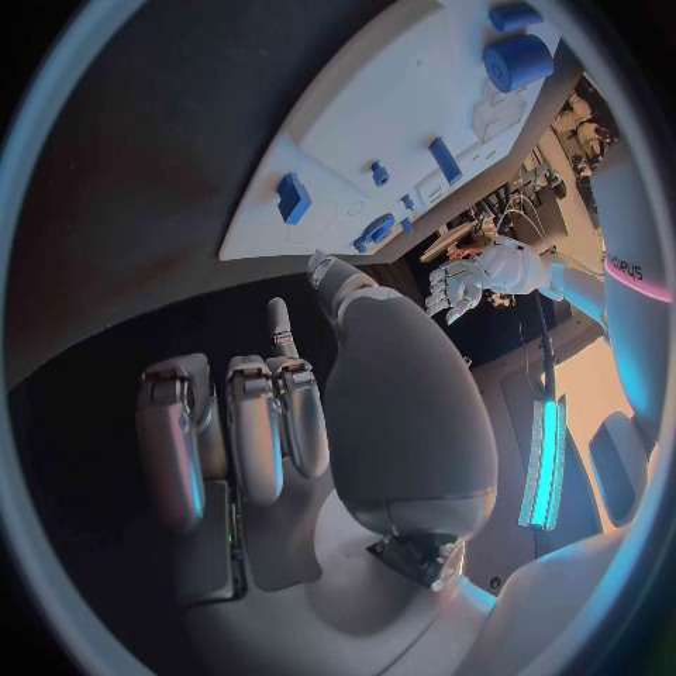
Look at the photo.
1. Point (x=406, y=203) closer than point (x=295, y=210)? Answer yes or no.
No.
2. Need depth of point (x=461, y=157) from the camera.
18.5cm.
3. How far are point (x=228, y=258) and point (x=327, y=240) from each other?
14.2cm.
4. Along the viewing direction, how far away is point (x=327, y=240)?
25.7cm.
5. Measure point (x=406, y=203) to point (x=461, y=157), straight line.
10.4cm.
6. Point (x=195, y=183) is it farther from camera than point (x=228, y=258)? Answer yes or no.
No.
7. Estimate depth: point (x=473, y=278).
34.9cm.
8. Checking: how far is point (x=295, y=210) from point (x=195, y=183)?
6.9cm.
